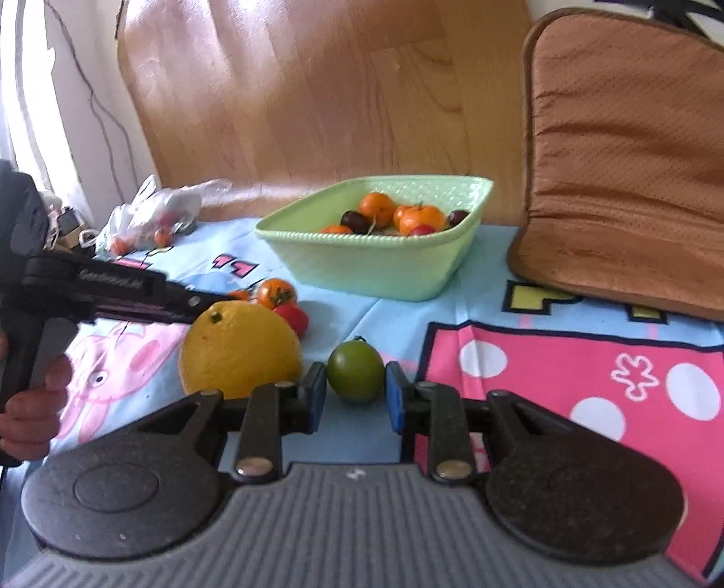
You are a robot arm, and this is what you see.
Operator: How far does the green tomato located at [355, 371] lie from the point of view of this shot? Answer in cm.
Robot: 13.1
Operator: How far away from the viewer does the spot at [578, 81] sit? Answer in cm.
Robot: 21.0
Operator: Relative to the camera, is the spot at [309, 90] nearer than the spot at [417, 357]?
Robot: No.
